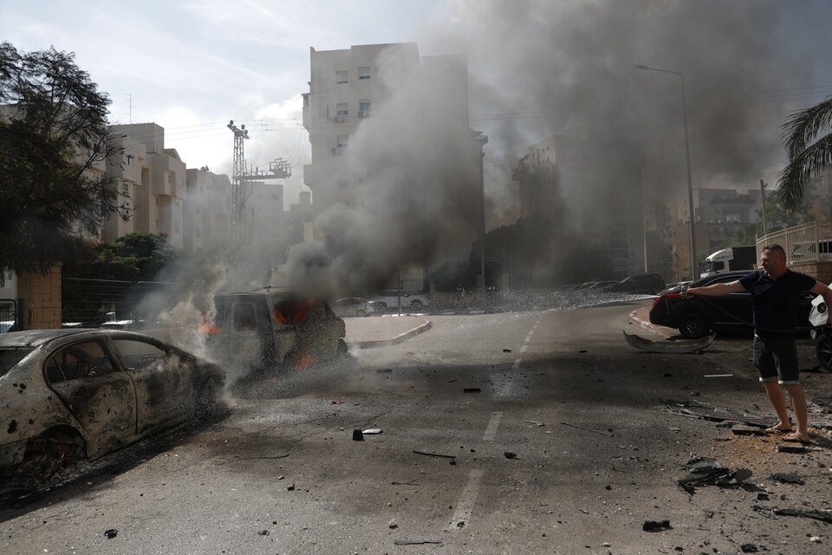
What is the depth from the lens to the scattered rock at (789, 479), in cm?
409.4
